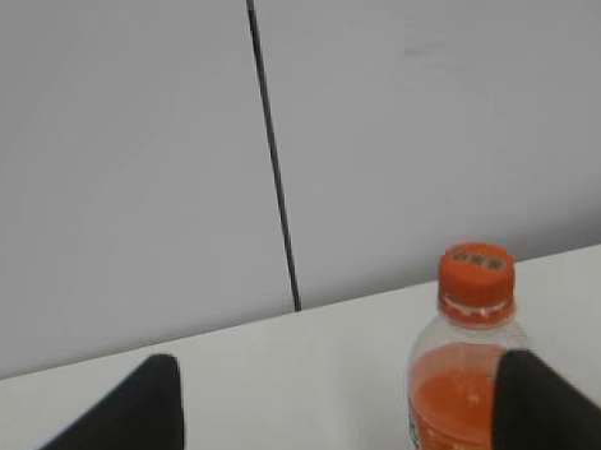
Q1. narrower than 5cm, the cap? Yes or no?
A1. yes

